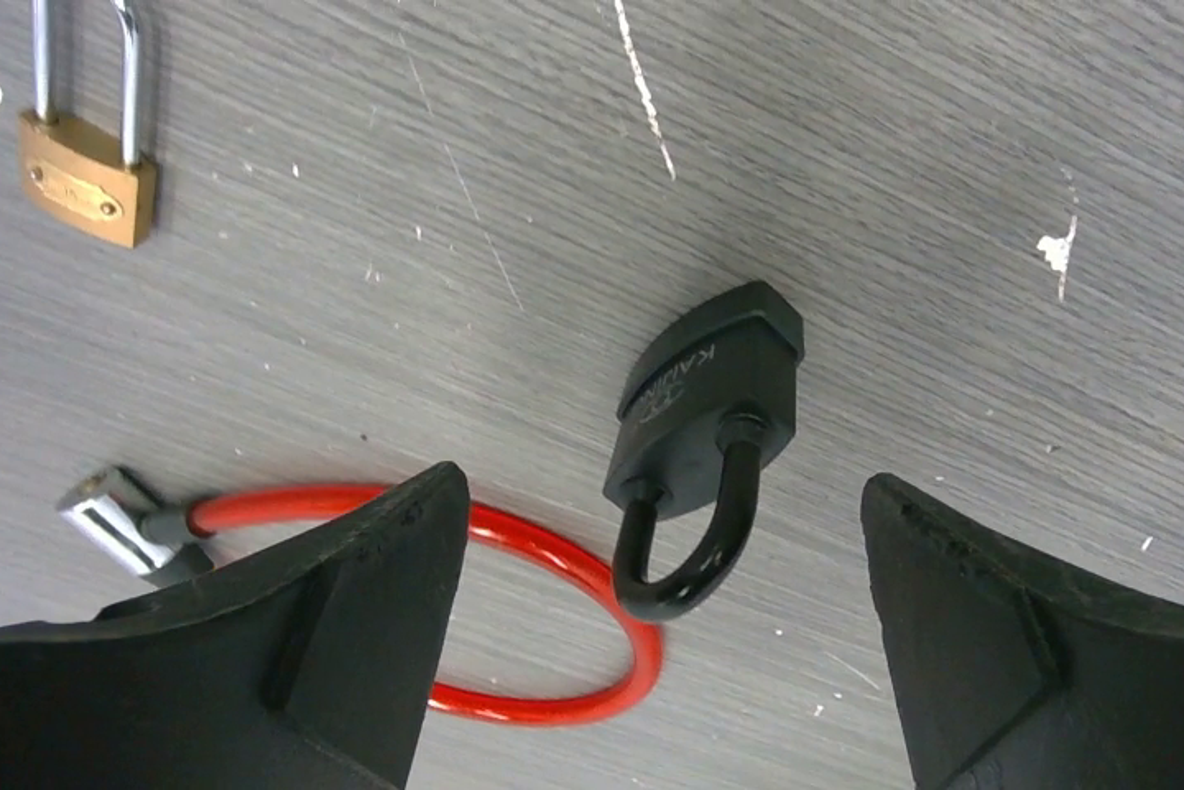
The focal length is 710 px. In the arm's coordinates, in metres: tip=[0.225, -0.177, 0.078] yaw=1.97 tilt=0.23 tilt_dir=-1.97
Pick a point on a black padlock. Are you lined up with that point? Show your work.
Black padlock: pixel (709, 399)
Going straight down, the gripper lands at: (680, 400)
Offset right in the image ≈ 0.007 m
Offset up in the image ≈ 0.004 m
Image right, in the arm's axes = (cos(yaw), sin(yaw)) = (cos(1.97), sin(1.97)) = (-0.389, 0.921)
Image up, in the arm's axes = (-sin(yaw), cos(yaw)) = (-0.921, -0.389)
Move = offset right · image right + offset up · image up = 0.007 · (-0.389, 0.921) + 0.004 · (-0.921, -0.389) = (-0.006, 0.005) m
Goal = tip + move = (0.225, -0.177) + (-0.006, 0.005) = (0.219, -0.172) m
Distance to move = √((-0.006)² + 0.005²) = 0.008 m
Lined up (within 0.02 m)? 0.008 < 0.02, so yes
